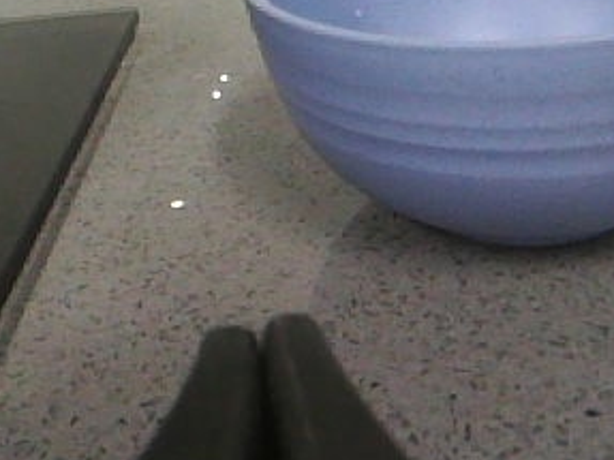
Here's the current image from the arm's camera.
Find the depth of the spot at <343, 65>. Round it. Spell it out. Twenty-three centimetres.
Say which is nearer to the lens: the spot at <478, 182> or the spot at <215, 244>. The spot at <478, 182>.
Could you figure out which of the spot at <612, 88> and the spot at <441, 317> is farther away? The spot at <441, 317>.
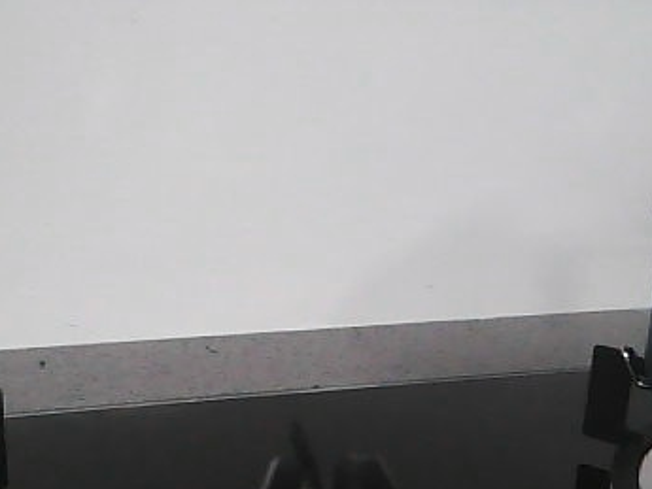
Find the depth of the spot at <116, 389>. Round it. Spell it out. Fifty-three centimetres.
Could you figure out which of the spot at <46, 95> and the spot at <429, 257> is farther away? The spot at <429, 257>.
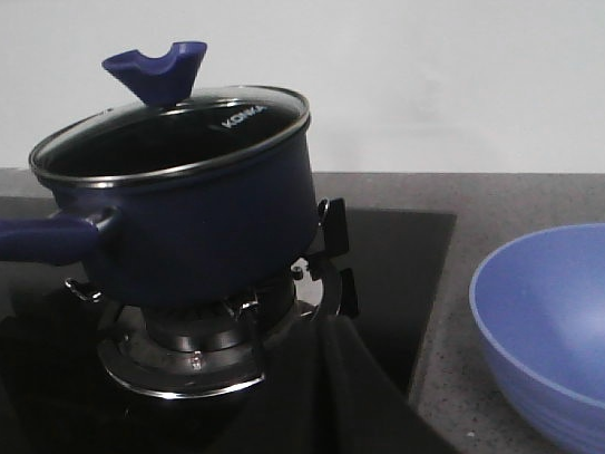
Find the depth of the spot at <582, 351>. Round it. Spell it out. Thirty-one centimetres.
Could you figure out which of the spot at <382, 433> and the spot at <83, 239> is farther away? The spot at <83, 239>.
